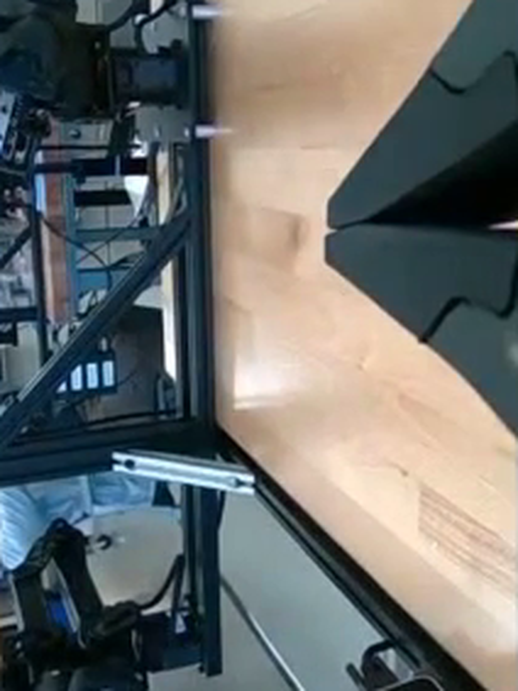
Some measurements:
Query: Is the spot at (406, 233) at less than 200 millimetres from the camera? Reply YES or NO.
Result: YES
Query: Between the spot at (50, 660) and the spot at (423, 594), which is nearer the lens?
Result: the spot at (423, 594)
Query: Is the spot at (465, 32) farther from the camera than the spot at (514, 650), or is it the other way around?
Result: the spot at (514, 650)
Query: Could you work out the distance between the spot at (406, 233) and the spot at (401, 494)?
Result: approx. 431 millimetres
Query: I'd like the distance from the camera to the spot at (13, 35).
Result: approx. 512 millimetres
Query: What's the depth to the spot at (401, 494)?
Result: approx. 493 millimetres
